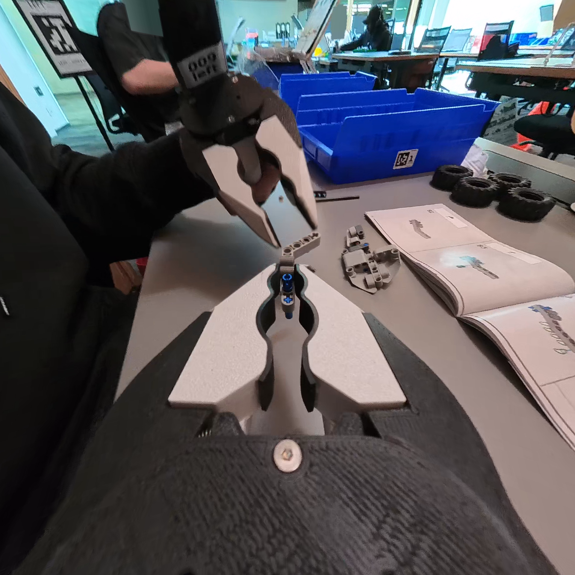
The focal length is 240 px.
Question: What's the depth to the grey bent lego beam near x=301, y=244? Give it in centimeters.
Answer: 16.0 centimeters.

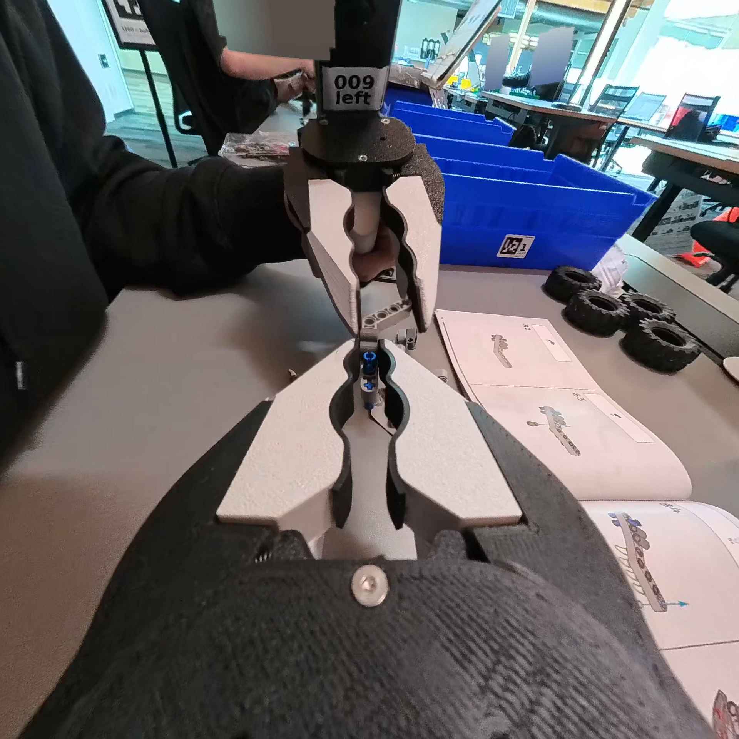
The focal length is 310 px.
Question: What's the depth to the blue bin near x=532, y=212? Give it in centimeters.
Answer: 35.9 centimeters.

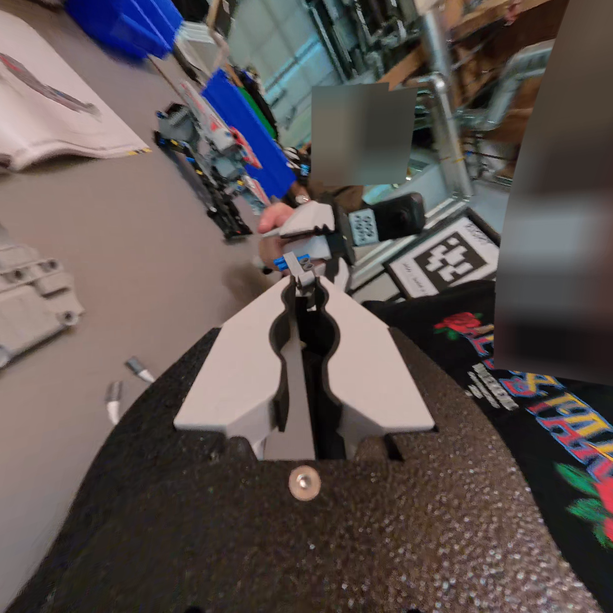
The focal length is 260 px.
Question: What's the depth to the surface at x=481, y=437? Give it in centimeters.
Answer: 6.2 centimeters.

